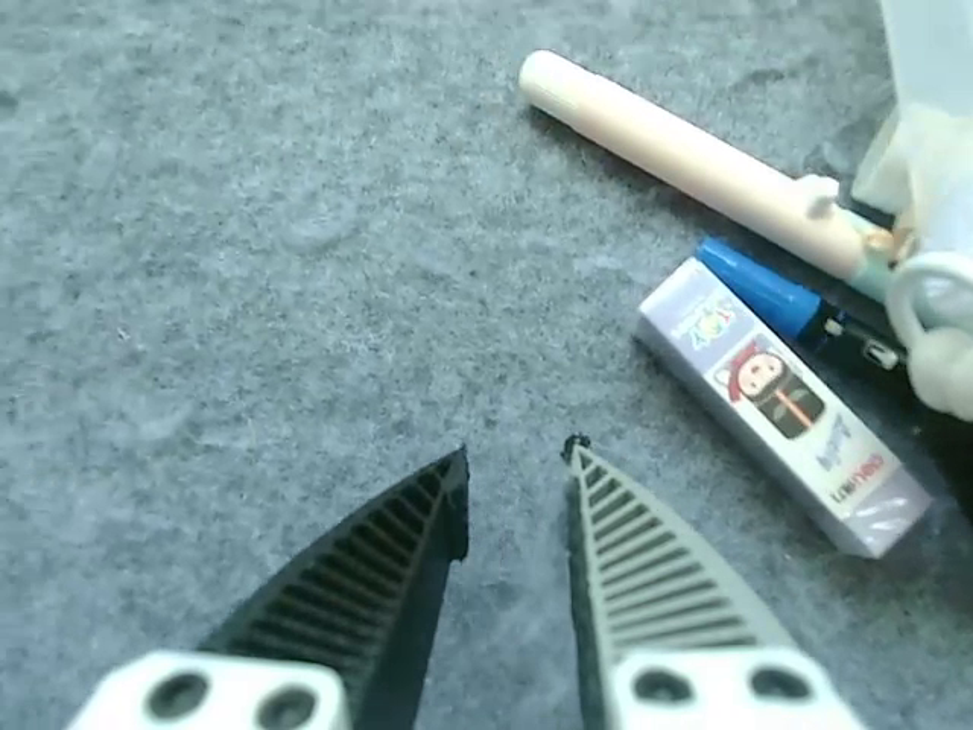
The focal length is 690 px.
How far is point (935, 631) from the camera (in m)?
0.130
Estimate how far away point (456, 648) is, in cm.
13.8
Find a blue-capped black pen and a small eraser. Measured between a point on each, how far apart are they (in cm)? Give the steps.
Blue-capped black pen: at (792, 311), depth ≈ 13.6 cm
Small eraser: at (754, 387), depth ≈ 12.7 cm
Difference across the image ≈ 1.8 cm
Depth difference = 13.6 - 12.7 = 0.9 cm
Total distance = √(difference across the image² + depth difference²) = √(1.8² + 0.9²) = 2.0 cm
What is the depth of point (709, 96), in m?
0.154
